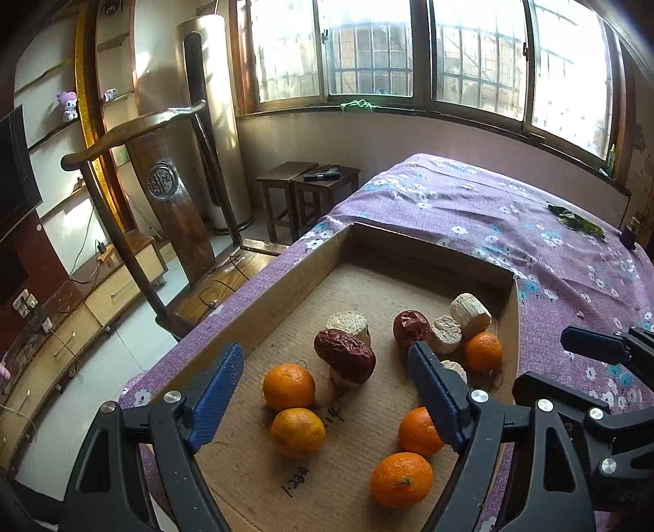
**I'd like to know the distance between the dark red date near (346, 355) and the pale stub near (348, 323).
Options: 4 cm | 8 cm**
4 cm

**How much distance separates the camera from the cardboard tray near (286, 287)?
Options: 23 cm | 38 cm**
23 cm

**how far away is the pale stub near (348, 323) from the camera in this shot
Options: 19 cm | 10 cm**
19 cm

**Estimate the camera's range to the dark red date near (346, 355).
Options: 7 cm | 15 cm**
15 cm

